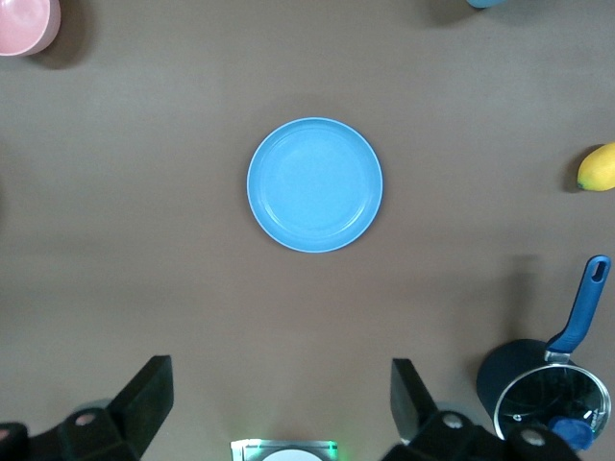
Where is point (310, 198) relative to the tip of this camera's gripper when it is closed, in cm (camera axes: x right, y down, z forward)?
(1.2, -11.0, 39.6)

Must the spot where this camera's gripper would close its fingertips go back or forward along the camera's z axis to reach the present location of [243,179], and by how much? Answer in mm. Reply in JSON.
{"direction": "forward", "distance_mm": 399}

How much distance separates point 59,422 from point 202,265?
412 mm

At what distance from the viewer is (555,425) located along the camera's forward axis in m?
0.52

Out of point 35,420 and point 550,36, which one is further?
point 35,420

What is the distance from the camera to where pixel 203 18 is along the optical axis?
0.51 metres

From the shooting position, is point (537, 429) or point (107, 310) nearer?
point (537, 429)

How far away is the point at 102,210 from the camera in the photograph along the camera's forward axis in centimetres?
57.9

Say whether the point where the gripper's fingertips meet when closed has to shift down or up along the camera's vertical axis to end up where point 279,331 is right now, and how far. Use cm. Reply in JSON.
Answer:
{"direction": "down", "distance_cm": 10.6}

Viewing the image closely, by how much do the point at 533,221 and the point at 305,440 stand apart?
53.4cm

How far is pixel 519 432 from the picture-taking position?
0.325 ft

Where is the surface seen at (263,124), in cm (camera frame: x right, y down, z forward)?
(-6.8, -15.8, 54.4)

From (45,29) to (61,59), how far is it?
0.05m

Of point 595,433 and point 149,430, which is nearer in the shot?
point 149,430

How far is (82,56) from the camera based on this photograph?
1.735ft

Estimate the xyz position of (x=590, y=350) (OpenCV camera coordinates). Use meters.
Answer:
(0.463, 0.195, 0.608)

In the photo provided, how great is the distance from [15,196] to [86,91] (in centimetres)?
20.4

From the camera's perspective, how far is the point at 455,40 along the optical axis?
1.682 feet

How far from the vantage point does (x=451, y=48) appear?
0.52 meters

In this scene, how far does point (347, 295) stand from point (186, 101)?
0.38m

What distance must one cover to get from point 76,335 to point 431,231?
615 mm

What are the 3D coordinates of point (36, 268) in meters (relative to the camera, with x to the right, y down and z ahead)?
(-0.448, 0.060, 0.602)

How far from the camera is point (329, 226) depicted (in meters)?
0.57

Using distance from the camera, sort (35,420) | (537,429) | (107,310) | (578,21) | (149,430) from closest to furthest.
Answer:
(537,429) → (149,430) → (578,21) → (107,310) → (35,420)

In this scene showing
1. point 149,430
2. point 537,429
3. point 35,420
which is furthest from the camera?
point 35,420

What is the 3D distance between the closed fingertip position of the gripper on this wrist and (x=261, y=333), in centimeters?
47.3

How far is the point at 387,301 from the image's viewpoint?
0.60 m
